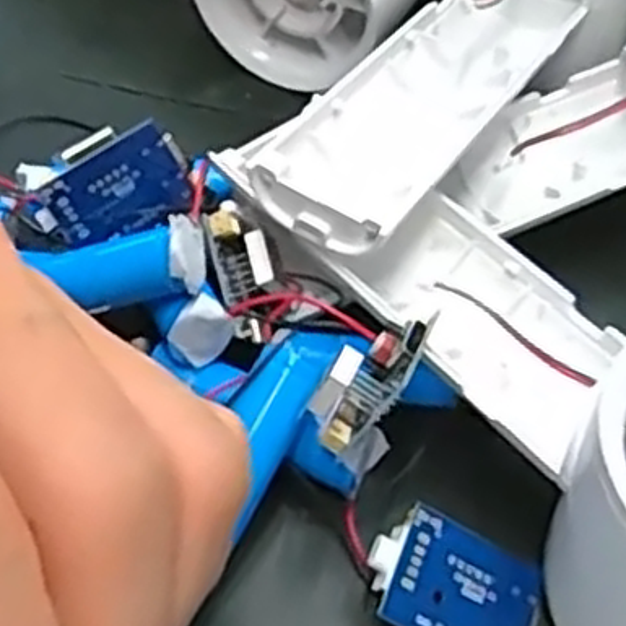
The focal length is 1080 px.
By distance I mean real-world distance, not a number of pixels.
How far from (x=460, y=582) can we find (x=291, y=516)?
38 mm

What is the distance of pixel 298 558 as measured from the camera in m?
0.222

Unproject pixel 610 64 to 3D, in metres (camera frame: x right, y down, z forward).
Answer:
(0.075, -0.063, 0.266)

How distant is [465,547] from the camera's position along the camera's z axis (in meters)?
0.207

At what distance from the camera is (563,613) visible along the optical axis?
0.677 ft

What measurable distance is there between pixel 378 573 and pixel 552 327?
0.204 feet

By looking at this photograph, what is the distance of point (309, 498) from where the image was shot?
0.225 m

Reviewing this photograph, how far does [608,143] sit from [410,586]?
124 mm

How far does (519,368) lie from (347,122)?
6.7 cm

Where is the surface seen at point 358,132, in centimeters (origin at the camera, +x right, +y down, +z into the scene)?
(1.0, -4.1, 24.2)

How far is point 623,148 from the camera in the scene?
10.34 inches

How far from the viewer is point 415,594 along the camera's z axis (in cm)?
20.1

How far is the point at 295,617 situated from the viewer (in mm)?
218

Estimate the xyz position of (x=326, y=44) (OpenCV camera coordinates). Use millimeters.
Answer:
(4, -74, 291)

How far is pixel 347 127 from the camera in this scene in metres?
0.243

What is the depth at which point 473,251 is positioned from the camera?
9.26 inches

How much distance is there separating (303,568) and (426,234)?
0.248ft
